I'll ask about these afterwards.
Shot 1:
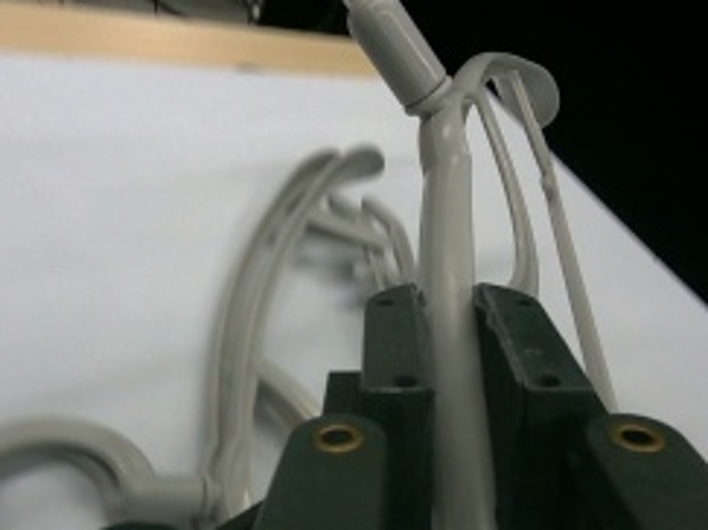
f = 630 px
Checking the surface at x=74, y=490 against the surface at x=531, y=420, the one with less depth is the surface at x=531, y=420.
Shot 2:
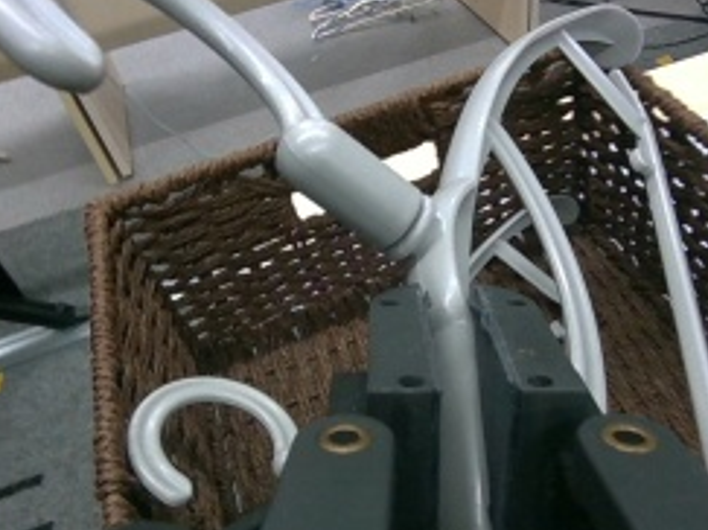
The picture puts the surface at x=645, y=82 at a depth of 28.6 cm.
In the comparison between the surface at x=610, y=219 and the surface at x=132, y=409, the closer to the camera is the surface at x=132, y=409.
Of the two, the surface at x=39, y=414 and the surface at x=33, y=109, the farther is the surface at x=33, y=109.
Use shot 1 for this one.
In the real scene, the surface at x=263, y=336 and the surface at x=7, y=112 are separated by 18.1 cm, point to point.
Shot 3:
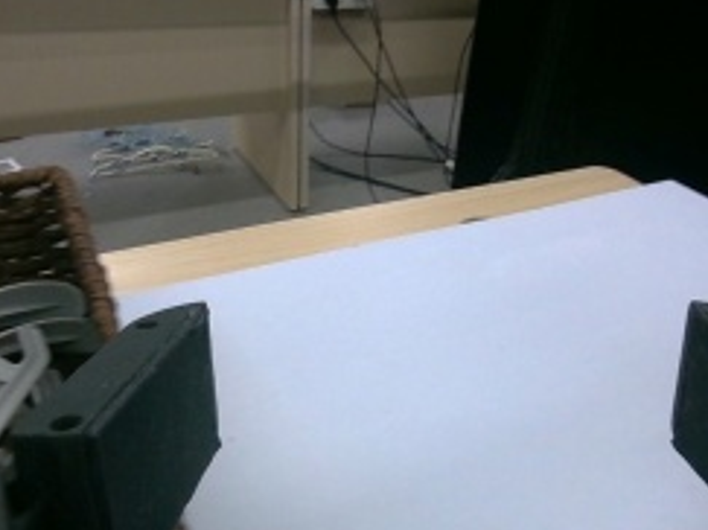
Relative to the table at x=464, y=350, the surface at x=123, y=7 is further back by 115.6 cm.
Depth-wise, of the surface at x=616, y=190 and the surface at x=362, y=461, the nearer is the surface at x=362, y=461.
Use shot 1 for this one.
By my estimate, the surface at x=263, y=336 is 30.0 cm from the camera.
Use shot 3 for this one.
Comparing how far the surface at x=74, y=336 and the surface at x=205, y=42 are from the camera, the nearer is the surface at x=74, y=336.
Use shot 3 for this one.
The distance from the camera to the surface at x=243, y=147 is 230.1 cm.
